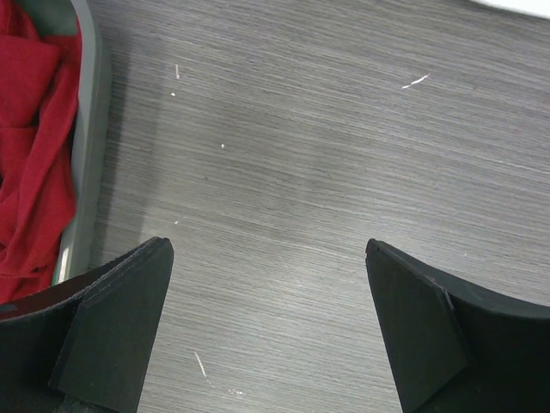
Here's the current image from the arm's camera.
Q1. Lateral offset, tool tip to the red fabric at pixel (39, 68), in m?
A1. left by 0.148 metres

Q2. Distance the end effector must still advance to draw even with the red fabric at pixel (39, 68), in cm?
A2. about 12.7 centimetres

